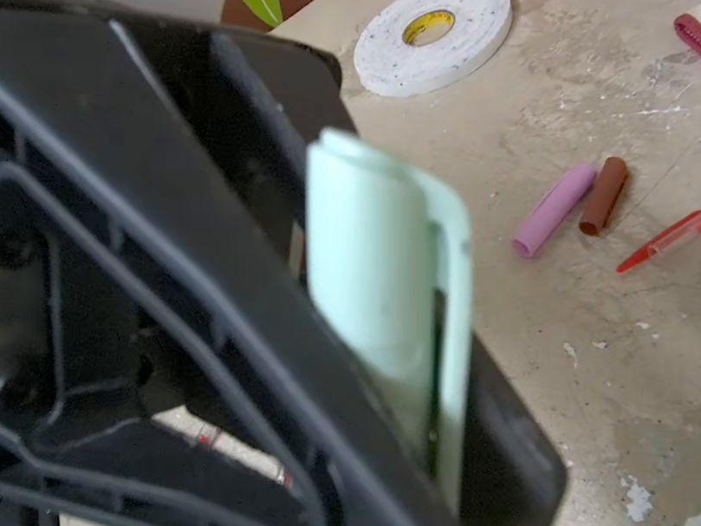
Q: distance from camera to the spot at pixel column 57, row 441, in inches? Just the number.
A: 3.3
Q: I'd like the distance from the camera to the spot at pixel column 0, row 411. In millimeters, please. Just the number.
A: 83
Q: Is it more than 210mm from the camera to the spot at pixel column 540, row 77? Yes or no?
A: yes
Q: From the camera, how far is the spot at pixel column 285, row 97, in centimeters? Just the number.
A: 8.9
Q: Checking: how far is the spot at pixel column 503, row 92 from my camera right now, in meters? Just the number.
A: 0.383
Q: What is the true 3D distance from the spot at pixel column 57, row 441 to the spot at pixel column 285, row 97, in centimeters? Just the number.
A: 5.7
